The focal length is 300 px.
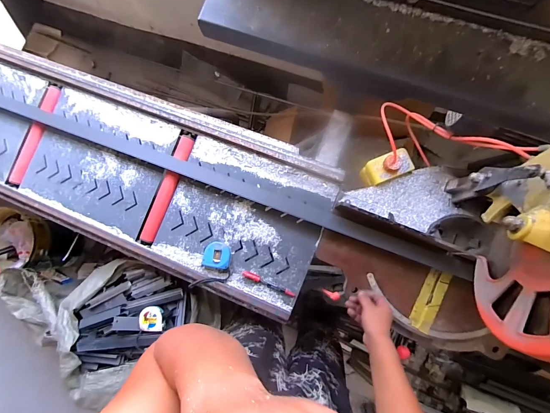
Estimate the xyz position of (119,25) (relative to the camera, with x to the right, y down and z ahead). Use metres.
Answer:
(-0.724, -0.837, 1.368)

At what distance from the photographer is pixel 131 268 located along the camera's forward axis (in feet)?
2.827

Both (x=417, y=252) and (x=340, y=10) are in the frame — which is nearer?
(x=340, y=10)

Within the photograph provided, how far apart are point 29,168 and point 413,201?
1058mm

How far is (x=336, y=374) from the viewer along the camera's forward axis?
714 millimetres

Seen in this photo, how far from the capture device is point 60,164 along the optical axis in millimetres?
832

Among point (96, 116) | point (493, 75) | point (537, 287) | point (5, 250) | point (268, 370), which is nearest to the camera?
point (493, 75)

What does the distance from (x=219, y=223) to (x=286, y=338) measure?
0.847m

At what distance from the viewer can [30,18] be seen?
1.159m

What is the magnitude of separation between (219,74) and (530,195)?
51.76 inches

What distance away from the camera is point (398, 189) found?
0.746 meters

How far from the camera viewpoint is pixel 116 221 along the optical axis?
79.2 centimetres

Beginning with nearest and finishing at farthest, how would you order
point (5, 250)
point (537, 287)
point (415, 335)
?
1. point (537, 287)
2. point (415, 335)
3. point (5, 250)

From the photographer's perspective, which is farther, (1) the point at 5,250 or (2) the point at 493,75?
(1) the point at 5,250

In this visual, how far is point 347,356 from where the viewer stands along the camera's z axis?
1.349 metres

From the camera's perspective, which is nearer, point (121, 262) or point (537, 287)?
point (537, 287)

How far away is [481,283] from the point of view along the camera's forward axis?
1.768 ft

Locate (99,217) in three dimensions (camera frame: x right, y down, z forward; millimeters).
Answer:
(-488, 31, 796)

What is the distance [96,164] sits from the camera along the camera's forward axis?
0.811 metres

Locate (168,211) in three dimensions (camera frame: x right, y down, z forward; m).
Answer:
(-0.289, 0.016, 0.784)

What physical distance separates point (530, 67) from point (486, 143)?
0.378 m

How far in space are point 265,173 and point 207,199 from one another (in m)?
0.168

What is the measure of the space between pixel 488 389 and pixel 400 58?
153.0 cm
